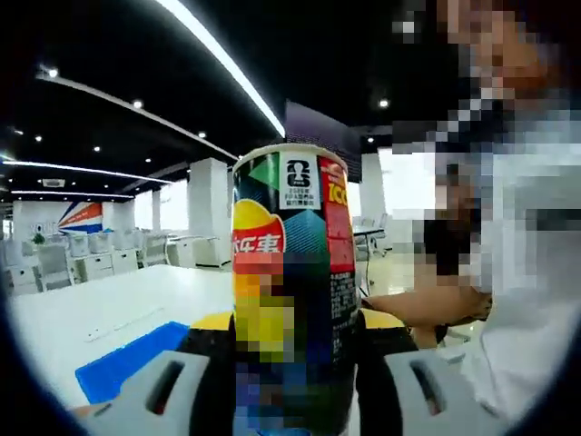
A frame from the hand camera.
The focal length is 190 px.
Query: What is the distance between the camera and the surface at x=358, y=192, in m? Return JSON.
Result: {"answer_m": 4.42}
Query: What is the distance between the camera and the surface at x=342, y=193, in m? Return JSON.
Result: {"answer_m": 0.10}
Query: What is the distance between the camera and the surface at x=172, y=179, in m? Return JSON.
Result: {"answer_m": 4.85}
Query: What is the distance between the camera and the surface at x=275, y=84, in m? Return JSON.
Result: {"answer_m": 2.20}
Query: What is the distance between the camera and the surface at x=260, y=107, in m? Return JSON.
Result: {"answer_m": 2.26}
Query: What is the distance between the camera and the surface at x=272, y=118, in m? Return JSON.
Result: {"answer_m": 2.63}
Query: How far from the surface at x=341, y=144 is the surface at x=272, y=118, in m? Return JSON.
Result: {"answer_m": 2.07}
